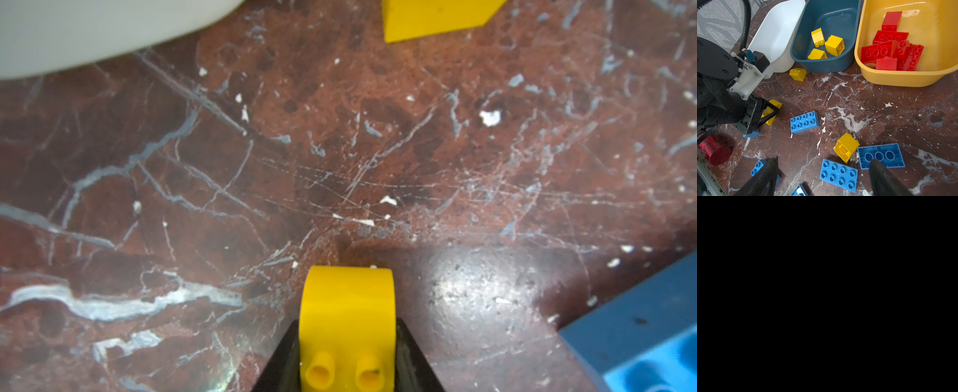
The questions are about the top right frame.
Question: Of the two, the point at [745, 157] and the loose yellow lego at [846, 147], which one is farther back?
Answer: The point at [745, 157].

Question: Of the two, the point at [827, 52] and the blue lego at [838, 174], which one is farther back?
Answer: The point at [827, 52].

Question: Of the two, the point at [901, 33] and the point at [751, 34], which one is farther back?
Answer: The point at [751, 34].

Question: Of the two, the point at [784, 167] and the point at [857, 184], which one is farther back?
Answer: The point at [784, 167].

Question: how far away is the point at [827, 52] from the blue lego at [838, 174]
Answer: 28.3 centimeters.

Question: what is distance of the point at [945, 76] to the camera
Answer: 22.9 centimeters.

